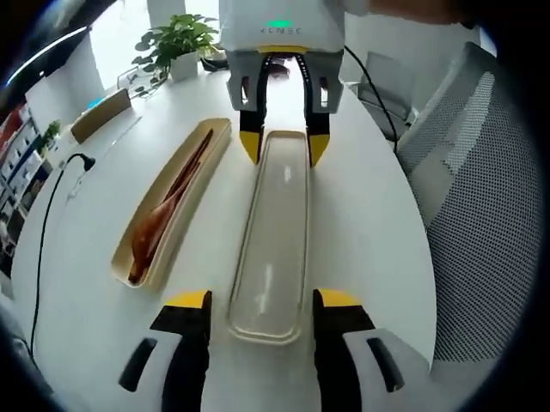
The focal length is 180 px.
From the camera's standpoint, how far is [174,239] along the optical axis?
0.143m

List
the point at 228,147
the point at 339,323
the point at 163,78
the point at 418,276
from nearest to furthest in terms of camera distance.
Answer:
the point at 339,323, the point at 418,276, the point at 228,147, the point at 163,78

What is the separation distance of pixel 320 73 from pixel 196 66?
0.827m

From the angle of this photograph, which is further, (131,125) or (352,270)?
(131,125)

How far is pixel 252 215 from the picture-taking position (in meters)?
0.165

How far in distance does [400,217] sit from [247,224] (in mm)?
156

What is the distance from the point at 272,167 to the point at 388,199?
13.7cm

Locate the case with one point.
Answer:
(176, 202)

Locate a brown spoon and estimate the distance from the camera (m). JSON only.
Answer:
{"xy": [155, 225], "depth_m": 0.146}

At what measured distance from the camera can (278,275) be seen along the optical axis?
13.2 cm

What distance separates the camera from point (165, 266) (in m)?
0.131

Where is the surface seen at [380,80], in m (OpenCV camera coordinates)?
(0.873, -1.001, 0.956)

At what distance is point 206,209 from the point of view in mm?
170

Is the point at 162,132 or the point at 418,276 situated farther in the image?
the point at 162,132

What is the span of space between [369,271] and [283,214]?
0.093m

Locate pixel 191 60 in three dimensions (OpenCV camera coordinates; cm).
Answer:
(-34.8, -66.4, 56.0)

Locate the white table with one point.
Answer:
(86, 283)

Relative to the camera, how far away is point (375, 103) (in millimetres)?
1123

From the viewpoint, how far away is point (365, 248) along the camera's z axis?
0.457ft

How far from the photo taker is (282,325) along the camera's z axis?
0.358 ft

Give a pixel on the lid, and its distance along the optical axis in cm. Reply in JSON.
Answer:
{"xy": [271, 240], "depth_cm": 15.0}
